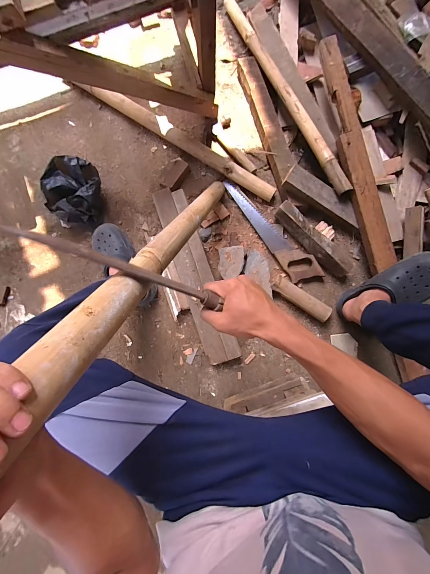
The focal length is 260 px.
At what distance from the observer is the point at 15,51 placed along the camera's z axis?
0.49 metres

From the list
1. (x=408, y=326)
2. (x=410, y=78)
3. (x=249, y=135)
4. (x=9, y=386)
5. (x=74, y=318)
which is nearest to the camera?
(x=9, y=386)

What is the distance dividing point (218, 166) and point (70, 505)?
0.82 meters

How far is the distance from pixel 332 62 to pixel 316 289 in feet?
2.08

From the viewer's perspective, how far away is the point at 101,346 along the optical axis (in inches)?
9.99

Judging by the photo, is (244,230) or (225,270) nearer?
(225,270)

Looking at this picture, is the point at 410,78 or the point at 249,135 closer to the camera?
the point at 410,78

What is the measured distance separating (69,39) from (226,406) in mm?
934

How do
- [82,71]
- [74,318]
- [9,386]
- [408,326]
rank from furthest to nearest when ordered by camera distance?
[82,71] → [408,326] → [74,318] → [9,386]

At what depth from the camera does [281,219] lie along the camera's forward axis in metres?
0.80

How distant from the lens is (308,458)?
37.0 centimetres

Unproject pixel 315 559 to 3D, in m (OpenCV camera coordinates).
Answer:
(0.091, 0.246, 0.237)

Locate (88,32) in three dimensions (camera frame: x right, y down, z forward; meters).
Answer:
(-0.261, -0.522, 0.537)

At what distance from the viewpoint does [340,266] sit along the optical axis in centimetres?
74.8

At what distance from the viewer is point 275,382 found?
77.2 centimetres

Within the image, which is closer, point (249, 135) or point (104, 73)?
point (104, 73)

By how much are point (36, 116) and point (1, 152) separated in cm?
17.1

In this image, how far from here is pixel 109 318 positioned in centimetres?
26.8

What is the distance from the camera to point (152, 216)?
863mm

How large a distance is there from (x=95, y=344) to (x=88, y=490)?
152 millimetres

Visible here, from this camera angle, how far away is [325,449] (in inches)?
14.74

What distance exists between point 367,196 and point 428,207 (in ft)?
0.62

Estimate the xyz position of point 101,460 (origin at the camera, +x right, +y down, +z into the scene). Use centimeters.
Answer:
(-15.3, 23.2, 35.0)
